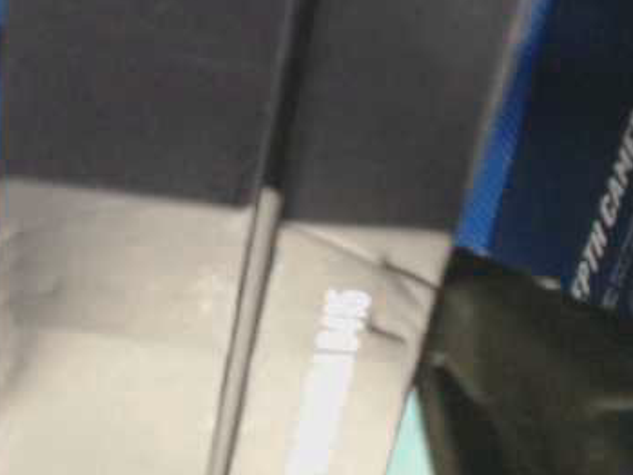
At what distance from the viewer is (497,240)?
0.778ft

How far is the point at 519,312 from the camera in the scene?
0.120m

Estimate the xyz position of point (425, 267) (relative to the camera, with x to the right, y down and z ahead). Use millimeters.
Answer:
(11, 3, 123)

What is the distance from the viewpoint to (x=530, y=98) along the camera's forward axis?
0.227 m

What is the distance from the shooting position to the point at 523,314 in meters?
0.119

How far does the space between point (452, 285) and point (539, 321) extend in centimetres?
1.7

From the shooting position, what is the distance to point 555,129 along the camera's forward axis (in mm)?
209

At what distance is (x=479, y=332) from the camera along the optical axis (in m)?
0.124

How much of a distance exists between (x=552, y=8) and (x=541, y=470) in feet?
0.423

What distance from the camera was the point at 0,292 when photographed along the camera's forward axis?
12.1 centimetres

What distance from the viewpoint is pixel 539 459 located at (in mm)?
109

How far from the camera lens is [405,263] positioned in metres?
0.123

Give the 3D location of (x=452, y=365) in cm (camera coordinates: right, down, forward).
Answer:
(1.5, 1.4, 13.5)

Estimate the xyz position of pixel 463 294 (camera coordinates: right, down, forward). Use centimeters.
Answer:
(1.6, 0.6, 13.0)
